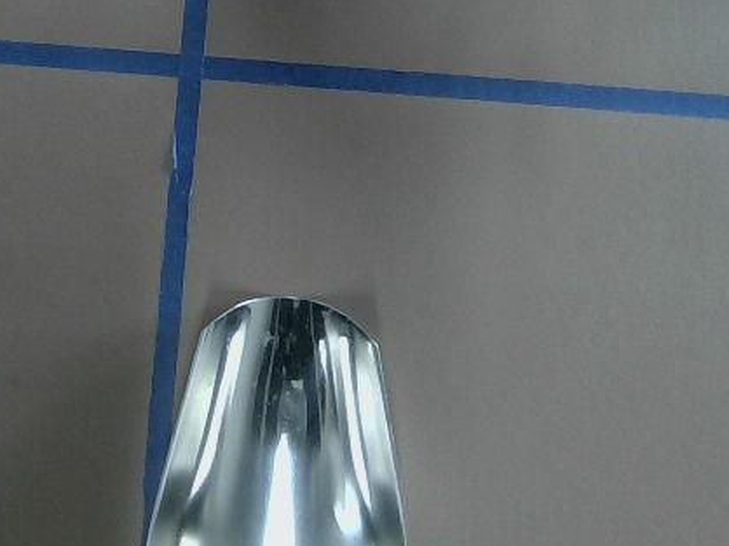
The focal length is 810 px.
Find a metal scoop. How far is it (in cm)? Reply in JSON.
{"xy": [278, 517], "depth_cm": 30.8}
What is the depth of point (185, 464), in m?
0.315
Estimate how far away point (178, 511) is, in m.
0.309
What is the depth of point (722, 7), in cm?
34.1
